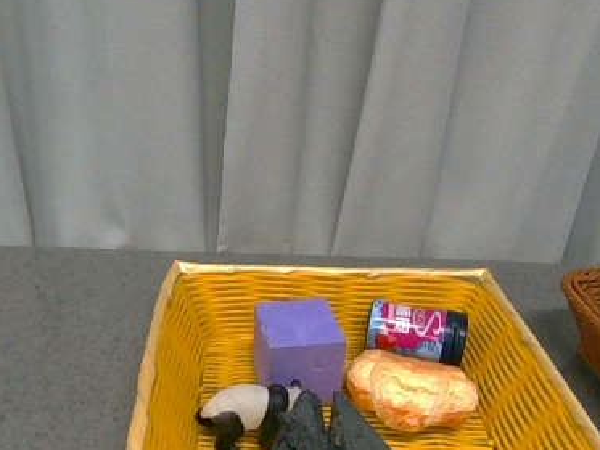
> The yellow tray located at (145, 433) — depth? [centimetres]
The yellow tray located at (145, 433) sits about 36.4 centimetres away.
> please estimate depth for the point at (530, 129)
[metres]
That's 0.661 metres.
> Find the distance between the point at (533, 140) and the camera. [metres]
0.667 metres.
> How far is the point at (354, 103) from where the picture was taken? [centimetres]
Maybe 64.3 centimetres.
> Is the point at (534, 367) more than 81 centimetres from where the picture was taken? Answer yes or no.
No
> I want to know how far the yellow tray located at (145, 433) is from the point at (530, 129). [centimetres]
approx 48.4 centimetres
